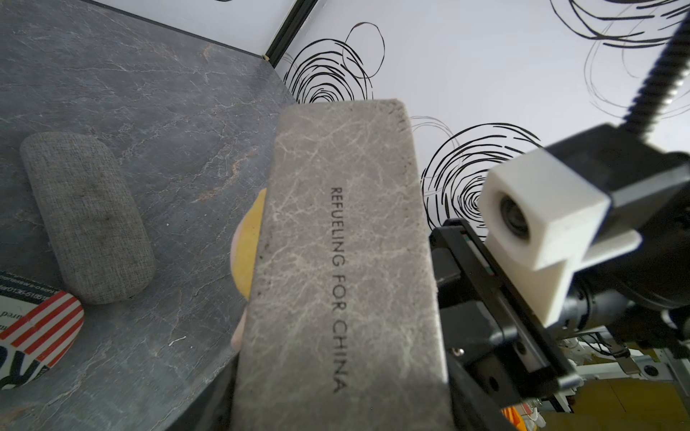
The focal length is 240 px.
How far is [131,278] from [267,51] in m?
0.71

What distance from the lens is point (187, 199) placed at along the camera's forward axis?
317 mm

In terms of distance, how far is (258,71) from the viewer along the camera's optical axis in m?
0.62

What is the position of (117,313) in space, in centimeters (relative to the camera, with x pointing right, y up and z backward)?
(-20.3, -8.1, -21.7)

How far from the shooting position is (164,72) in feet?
1.29

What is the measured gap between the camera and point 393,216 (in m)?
0.10

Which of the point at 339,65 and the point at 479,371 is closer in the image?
the point at 479,371

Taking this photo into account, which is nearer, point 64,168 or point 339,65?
point 64,168

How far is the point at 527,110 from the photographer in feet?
1.71

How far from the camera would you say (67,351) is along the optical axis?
0.18m

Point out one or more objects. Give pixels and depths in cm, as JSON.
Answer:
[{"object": "grey marbled rectangular eyeglass case", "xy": [343, 261], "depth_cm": 9.0}]

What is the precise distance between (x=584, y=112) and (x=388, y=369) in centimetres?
67.4

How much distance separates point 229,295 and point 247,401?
25.0cm

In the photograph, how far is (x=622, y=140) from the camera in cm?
8.3

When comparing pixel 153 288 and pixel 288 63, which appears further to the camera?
pixel 288 63

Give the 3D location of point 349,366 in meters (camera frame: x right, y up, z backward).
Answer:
(0.002, -0.044, -0.076)

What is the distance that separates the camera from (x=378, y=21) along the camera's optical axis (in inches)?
23.62

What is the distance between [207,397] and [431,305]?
0.08 meters
